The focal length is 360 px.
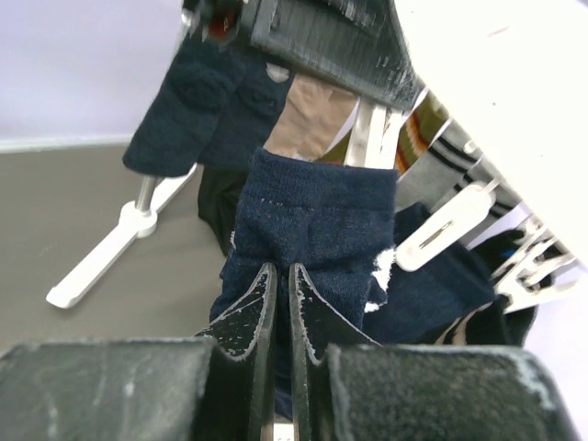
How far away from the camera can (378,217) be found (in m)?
0.15

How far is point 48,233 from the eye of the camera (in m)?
0.53

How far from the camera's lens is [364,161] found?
157 mm

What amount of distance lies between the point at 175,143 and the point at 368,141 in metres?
0.25

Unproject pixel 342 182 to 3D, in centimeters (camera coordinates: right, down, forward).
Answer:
(1.9, -1.6, 14.2)

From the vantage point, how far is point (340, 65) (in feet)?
0.44

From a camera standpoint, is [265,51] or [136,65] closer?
[265,51]

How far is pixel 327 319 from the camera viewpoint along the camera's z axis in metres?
0.09

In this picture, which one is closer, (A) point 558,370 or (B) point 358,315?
(B) point 358,315

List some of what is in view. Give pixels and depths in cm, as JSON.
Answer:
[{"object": "navy sock", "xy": [312, 220], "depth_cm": 14.1}]

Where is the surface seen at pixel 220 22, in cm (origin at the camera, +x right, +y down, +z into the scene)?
(-2.3, -6.3, 11.2)

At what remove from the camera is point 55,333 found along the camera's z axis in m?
0.45

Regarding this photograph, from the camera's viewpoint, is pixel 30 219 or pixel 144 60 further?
pixel 144 60

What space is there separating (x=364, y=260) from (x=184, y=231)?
536 millimetres

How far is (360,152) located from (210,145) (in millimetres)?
257

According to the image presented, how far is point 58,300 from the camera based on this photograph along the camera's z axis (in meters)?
0.46

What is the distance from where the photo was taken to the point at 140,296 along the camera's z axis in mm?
530

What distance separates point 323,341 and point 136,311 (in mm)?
506
